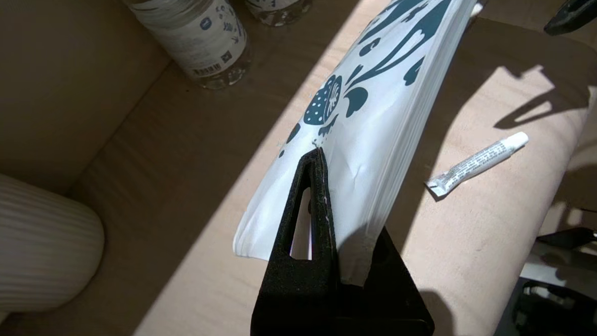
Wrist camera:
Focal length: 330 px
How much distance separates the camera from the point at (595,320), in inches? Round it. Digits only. 25
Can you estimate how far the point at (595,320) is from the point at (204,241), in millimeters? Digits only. 781
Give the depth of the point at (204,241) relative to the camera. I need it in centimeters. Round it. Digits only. 26
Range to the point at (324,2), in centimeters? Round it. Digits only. 33
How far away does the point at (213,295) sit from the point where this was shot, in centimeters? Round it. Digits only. 24
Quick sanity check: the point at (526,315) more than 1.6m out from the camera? no
